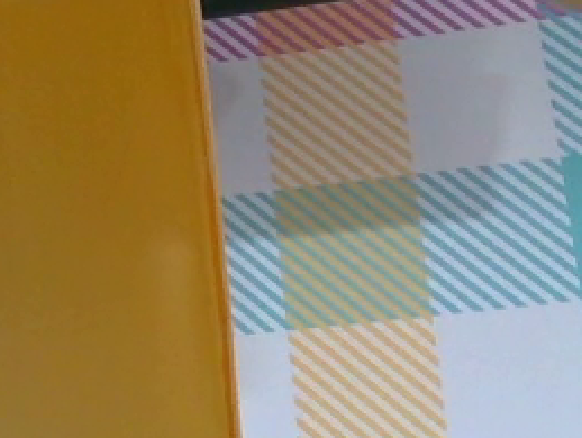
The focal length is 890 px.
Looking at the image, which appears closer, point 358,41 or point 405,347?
point 405,347

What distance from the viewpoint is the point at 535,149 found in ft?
1.812

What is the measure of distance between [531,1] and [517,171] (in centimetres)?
11.0

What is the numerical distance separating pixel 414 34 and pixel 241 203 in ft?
0.504

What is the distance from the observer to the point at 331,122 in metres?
0.561

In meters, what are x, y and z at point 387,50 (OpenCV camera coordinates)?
(0.060, -0.107, 0.568)

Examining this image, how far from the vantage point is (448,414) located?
1.727 feet

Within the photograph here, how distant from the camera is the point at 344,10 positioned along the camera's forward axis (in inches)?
22.63

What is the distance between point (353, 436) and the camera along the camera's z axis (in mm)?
526

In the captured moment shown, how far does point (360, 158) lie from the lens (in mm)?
556

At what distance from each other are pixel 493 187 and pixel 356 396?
15.2 cm

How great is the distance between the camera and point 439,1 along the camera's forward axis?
1.879ft

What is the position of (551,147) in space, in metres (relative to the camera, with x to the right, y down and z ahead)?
(0.158, -0.044, 0.552)

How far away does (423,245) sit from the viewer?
21.45 inches

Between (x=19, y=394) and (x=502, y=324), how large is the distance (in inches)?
17.87

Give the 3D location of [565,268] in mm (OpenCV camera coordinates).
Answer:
(163, 30, 538)

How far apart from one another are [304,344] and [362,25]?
20.6cm

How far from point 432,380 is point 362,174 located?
133 millimetres

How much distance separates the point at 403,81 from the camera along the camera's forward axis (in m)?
0.564
